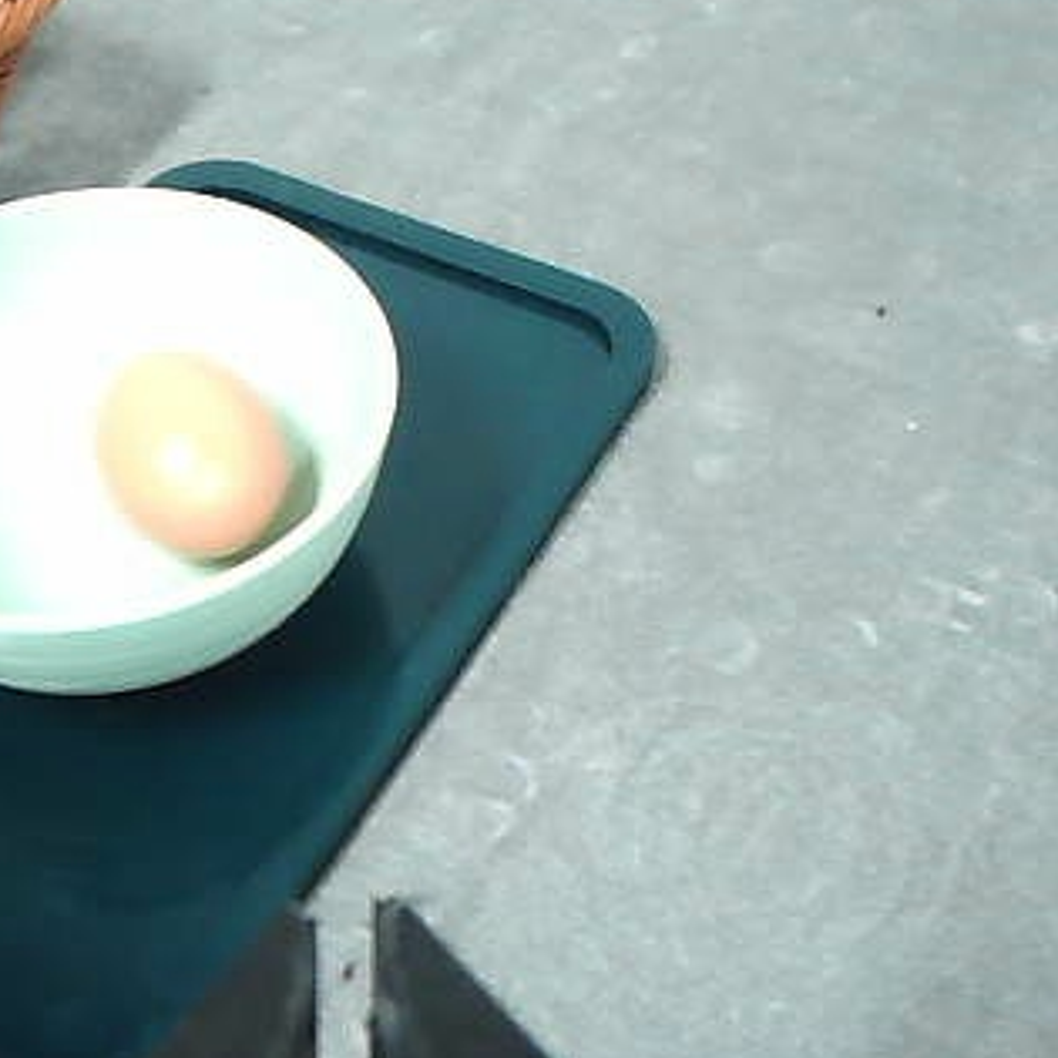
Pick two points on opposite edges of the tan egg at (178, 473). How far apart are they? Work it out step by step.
True size ≈ 4.2 cm
Endpoints: (131, 521), (260, 393)
Size in pixels = √((260 - 131)² + (521 - 393)²) = 182 px
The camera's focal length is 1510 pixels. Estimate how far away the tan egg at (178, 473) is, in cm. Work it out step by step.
Distance from the camera = focal length · true size / size in pixels = 1510 · 4.2 / 182 = 34.8 cm
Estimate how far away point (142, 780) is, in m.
0.33
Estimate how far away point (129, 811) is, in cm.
32.4
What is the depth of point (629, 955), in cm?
30.4
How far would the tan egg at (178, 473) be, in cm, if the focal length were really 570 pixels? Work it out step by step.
Distance from the camera = focal length · true size / size in pixels = 570 · 4.2 / 182 = 13.2 cm
